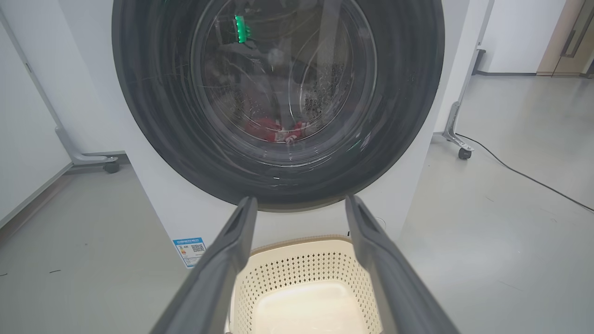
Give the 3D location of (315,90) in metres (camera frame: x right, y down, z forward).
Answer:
(0.032, -0.162, 0.408)

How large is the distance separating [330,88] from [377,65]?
91mm

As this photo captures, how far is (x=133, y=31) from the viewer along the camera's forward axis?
249mm

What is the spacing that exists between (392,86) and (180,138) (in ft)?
1.072

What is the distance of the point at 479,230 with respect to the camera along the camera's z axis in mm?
650

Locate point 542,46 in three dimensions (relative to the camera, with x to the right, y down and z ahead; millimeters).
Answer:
(2401, -1317, 2045)

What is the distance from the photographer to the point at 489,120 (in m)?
1.367

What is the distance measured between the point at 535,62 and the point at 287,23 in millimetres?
3171

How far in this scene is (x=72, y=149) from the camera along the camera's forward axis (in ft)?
2.868

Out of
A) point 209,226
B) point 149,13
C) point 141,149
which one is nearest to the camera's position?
point 149,13

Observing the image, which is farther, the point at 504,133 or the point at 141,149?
the point at 504,133

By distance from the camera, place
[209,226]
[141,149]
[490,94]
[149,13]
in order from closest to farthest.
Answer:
[149,13]
[141,149]
[209,226]
[490,94]

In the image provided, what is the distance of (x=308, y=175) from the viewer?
39.1 cm

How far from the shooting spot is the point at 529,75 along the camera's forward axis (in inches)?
89.98

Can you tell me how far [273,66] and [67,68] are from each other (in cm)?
84.2

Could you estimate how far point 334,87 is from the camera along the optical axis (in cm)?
39.9

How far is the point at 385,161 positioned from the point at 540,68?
10.399 feet

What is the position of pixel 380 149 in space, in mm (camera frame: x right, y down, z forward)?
(137, -50, 375)

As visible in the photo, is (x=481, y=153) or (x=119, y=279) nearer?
(x=119, y=279)

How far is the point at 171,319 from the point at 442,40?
1.272ft

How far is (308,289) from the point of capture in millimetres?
505

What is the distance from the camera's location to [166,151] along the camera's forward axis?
0.333m

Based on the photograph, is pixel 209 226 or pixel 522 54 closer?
pixel 209 226
